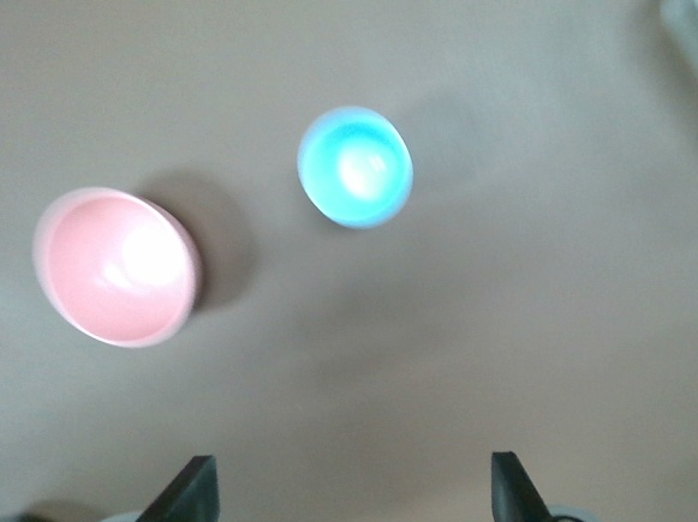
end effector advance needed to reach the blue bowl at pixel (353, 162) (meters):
0.25
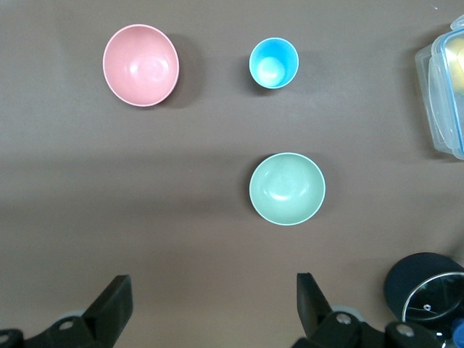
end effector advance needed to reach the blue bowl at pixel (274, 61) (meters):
0.37
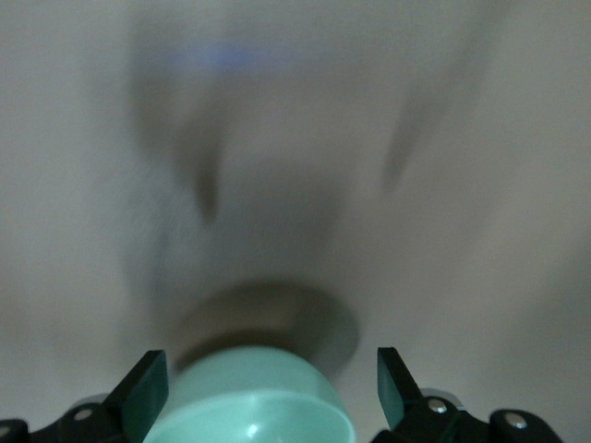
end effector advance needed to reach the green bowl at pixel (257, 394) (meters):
0.03
